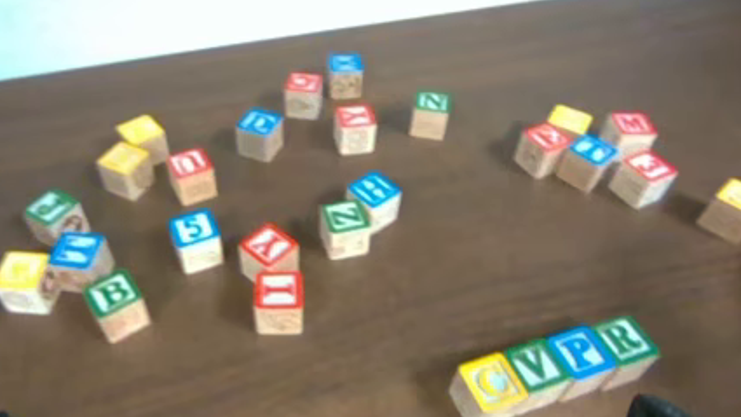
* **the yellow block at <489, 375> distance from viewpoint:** 13 inches
